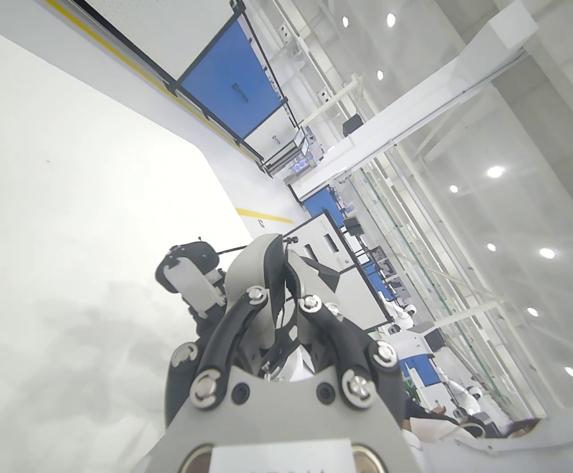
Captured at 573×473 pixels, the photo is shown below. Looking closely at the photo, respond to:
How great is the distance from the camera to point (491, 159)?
8.553ft

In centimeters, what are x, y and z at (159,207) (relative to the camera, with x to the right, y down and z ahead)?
(-23.5, -8.1, 37.5)

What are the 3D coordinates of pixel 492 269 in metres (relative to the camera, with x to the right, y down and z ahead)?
(3.589, 0.325, 3.419)

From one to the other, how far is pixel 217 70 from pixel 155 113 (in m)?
0.931

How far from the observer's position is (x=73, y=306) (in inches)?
8.05

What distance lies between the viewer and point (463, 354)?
4.149 meters

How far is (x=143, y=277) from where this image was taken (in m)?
0.283

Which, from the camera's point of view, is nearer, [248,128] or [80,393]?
[80,393]

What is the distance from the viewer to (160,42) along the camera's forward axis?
164.6cm

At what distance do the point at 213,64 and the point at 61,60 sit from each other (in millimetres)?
1302

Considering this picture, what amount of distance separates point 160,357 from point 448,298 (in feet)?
18.190

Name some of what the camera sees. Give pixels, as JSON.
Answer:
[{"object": "zip tie", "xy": [292, 238]}]

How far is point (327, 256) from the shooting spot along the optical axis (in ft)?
3.721

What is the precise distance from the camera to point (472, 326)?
401.5 cm

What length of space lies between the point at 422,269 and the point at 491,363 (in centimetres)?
217.6

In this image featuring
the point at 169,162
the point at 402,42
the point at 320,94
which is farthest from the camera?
the point at 320,94

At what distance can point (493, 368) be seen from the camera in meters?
3.866

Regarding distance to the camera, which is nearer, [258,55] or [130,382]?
[130,382]
